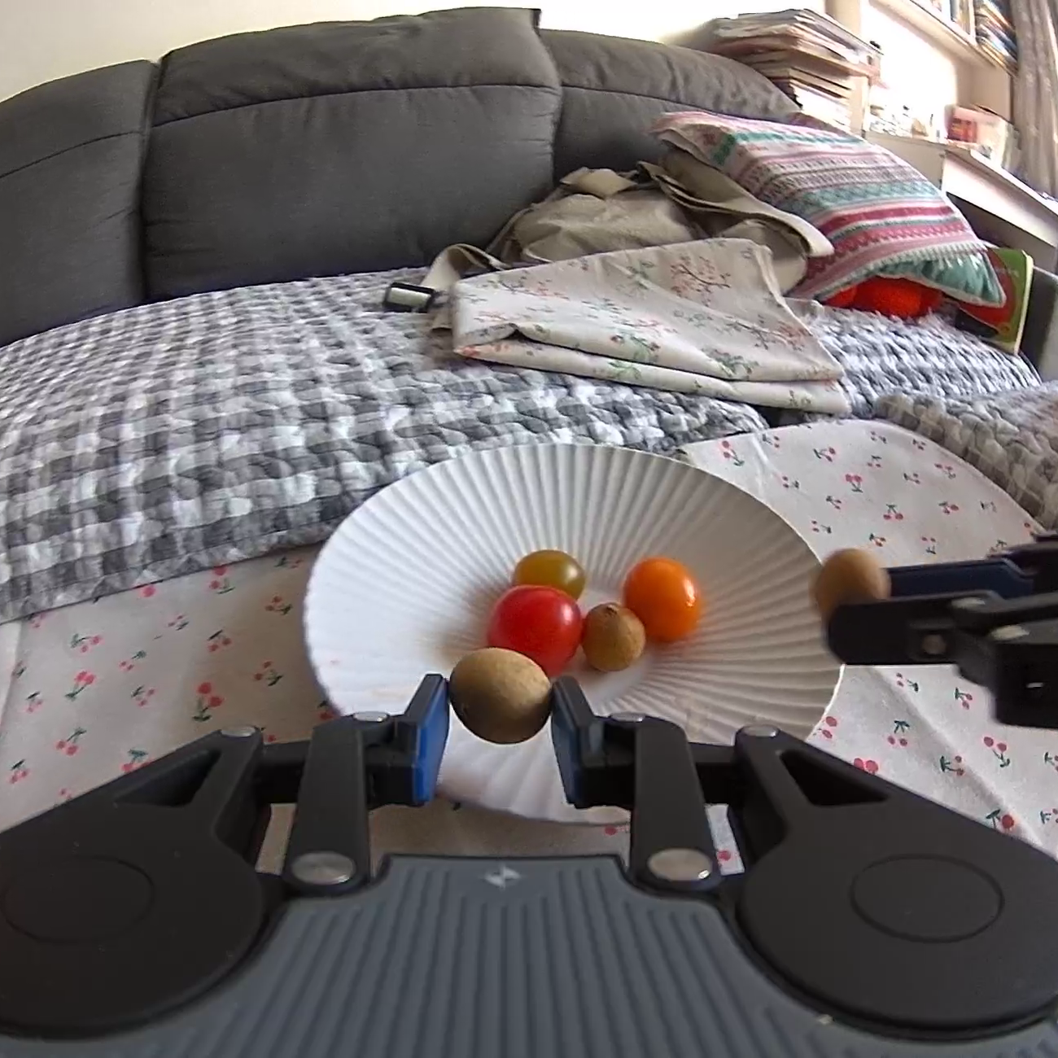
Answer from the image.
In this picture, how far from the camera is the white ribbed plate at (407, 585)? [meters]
Estimated at 0.259 meters.
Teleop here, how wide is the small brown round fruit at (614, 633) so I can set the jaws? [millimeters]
About 25 millimeters, judging by the image.
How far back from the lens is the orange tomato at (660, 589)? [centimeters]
Around 24.2 centimeters.
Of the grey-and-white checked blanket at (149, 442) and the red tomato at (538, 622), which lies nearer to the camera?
The red tomato, by the look of it.
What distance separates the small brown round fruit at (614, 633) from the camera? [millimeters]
I'd estimate 231 millimeters.
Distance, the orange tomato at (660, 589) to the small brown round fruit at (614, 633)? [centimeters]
It comes to 2.9 centimeters.
